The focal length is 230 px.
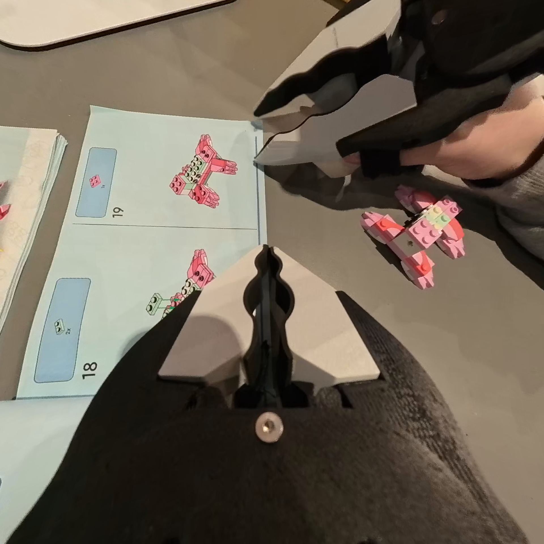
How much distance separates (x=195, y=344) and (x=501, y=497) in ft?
0.651

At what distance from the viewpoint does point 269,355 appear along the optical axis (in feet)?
0.445

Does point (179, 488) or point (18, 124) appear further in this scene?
point (18, 124)

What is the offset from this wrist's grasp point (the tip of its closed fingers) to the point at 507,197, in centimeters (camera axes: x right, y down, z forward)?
(16.9, -3.9, 1.3)

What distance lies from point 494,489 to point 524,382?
0.070m

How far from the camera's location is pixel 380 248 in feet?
0.558

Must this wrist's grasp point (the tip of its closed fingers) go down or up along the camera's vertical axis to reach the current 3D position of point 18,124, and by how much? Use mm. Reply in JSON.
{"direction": "up", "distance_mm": 86}

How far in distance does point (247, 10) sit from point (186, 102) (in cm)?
14.0

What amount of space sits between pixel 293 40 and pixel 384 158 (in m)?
0.184

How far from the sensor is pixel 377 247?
170 millimetres

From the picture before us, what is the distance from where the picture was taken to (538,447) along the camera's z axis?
14.3 centimetres

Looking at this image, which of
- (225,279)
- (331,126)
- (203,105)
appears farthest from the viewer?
(203,105)

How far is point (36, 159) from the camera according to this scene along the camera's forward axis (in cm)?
14.7

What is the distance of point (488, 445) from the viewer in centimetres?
13.9

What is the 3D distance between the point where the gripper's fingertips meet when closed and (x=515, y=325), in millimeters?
186

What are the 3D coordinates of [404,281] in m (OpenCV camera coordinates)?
(0.096, 0.007, 0.165)

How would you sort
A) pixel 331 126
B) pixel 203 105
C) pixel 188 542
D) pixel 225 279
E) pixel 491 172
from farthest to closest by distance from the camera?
pixel 203 105
pixel 491 172
pixel 331 126
pixel 225 279
pixel 188 542

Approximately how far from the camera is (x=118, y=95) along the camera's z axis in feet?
0.575

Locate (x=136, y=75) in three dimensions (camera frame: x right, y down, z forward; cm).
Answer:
(-10.9, -15.8, 18.4)

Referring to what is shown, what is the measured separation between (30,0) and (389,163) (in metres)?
0.310

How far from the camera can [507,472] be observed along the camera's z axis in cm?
13.6

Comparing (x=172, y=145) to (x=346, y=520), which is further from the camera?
(x=172, y=145)

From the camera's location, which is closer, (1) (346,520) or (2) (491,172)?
(1) (346,520)

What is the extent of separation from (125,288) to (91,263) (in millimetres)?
26

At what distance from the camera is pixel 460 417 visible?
142 millimetres

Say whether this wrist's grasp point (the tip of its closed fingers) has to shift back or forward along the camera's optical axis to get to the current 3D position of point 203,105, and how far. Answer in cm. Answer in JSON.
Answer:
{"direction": "forward", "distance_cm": 3.2}

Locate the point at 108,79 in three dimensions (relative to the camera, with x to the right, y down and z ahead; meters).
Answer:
(-0.128, -0.150, 0.178)
